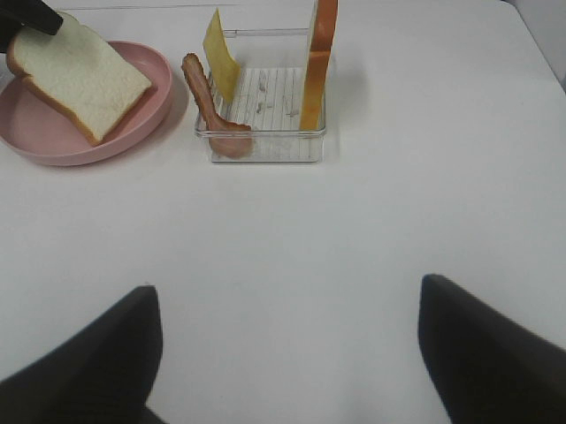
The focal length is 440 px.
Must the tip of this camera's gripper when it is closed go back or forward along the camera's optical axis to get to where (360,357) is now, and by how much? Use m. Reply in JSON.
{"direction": "forward", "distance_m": 0.216}

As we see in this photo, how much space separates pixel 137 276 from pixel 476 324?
0.349m

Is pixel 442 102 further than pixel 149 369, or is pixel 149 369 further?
pixel 442 102

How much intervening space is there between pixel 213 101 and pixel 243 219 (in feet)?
0.423

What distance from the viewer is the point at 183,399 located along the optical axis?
0.325 metres

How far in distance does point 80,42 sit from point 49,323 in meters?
0.308

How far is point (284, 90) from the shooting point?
54.8 centimetres

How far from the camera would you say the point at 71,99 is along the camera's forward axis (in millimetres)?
481

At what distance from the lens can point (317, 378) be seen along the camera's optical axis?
0.329 meters

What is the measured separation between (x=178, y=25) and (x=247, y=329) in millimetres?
485

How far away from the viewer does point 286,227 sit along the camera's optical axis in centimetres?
41.7

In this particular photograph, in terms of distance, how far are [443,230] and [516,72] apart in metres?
0.267

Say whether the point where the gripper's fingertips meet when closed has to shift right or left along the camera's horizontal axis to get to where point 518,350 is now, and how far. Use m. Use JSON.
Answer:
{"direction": "right", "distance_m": 0.042}

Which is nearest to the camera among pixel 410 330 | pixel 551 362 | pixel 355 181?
pixel 551 362

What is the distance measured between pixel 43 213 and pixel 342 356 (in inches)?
12.62

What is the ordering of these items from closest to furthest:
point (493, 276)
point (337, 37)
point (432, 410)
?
point (432, 410), point (493, 276), point (337, 37)

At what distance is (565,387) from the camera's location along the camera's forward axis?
0.224 ft

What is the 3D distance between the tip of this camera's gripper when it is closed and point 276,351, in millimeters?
239

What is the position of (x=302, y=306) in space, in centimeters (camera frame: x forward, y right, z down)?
(36.5, 1.6, 9.1)

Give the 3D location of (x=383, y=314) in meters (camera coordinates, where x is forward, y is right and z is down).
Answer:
(0.357, 0.080, 0.095)

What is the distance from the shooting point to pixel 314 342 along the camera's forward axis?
1.133 ft

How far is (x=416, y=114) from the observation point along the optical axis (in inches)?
19.95

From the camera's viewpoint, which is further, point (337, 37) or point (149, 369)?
point (337, 37)

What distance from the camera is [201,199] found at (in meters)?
0.445

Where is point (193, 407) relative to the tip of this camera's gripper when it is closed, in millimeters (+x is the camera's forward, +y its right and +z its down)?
(201, -65, 121)

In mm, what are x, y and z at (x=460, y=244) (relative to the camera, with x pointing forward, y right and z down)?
(394, 156, 43)

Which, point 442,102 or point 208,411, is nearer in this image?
point 208,411
